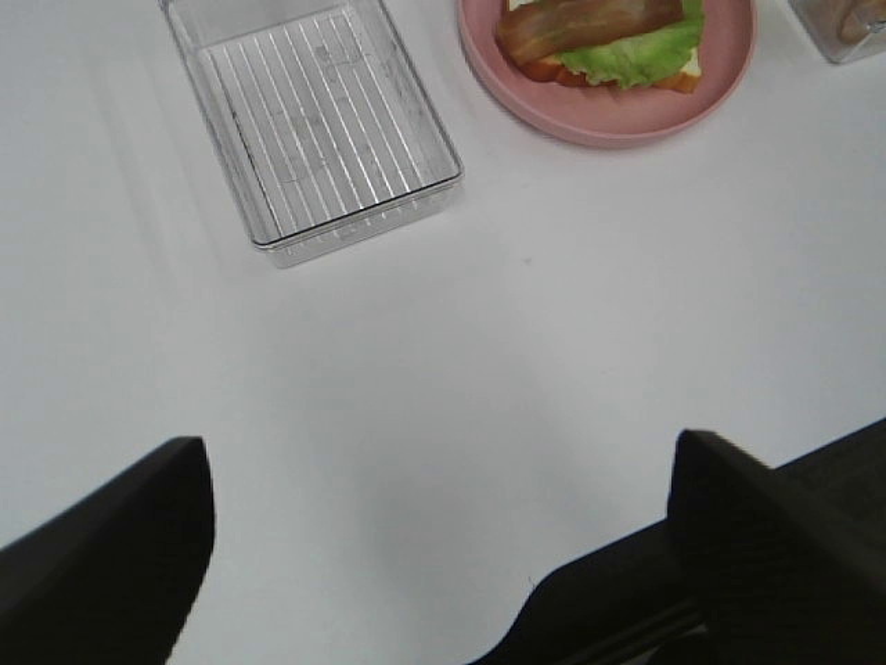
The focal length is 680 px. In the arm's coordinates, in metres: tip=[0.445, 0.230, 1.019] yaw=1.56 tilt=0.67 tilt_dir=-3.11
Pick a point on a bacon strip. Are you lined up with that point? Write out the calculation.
Bacon strip: at (540, 28)
Where the gripper would land if lowered vertically: (442, 505)
Offset right in the picture ≈ 0.062 m
Offset up in the picture ≈ 0.308 m
Picture right, in the arm's axes = (cos(yaw), sin(yaw)) = (cos(1.56), sin(1.56)) = (0.011, 1.000)
Picture up, in the arm's axes = (-sin(yaw), cos(yaw)) = (-1.000, 0.011)
Move = offset right × picture right + offset up × picture up = 0.062 × (0.011, 1.000) + 0.308 × (-1.000, 0.011) = (-0.307, 0.065) m
New position = tip + move = (0.445, 0.230) + (-0.307, 0.065) = (0.138, 0.295) m
Distance to move = √((-0.307)² + 0.065²) = 0.314 m
Lined up (within 0.02 m)? 0.314 ≥ 0.02, so no
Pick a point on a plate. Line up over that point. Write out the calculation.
Plate: at (604, 117)
Where the gripper would land if lowered vertically: (442, 505)
Offset right in the picture ≈ 0.108 m
Offset up in the picture ≈ 0.259 m
Picture right, in the arm's axes = (cos(yaw), sin(yaw)) = (cos(1.56), sin(1.56)) = (0.011, 1.000)
Picture up, in the arm's axes = (-sin(yaw), cos(yaw)) = (-1.000, 0.011)
Move = offset right × picture right + offset up × picture up = 0.108 × (0.011, 1.000) + 0.259 × (-1.000, 0.011) = (-0.258, 0.111) m
New position = tip + move = (0.445, 0.230) + (-0.258, 0.111) = (0.187, 0.341) m
Distance to move = √((-0.258)² + 0.111²) = 0.281 m
Lined up before the move (within 0.02 m)? 0.281 ≥ 0.02, so no
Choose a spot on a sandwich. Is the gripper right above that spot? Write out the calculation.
Sandwich: at (626, 45)
Where the gripper would land if lowered vertically: (442, 505)
Offset right in the picture ≈ 0.121 m
Offset up in the picture ≈ 0.299 m
Picture right, in the arm's axes = (cos(yaw), sin(yaw)) = (cos(1.56), sin(1.56)) = (0.011, 1.000)
Picture up, in the arm's axes = (-sin(yaw), cos(yaw)) = (-1.000, 0.011)
Move = offset right × picture right + offset up × picture up = 0.121 × (0.011, 1.000) + 0.299 × (-1.000, 0.011) = (-0.298, 0.124) m
New position = tip + move = (0.445, 0.230) + (-0.298, 0.124) = (0.147, 0.354) m
Distance to move = √((-0.298)² + 0.124²) = 0.323 m
Lined up (within 0.02 m)? 0.323 ≥ 0.02, so no
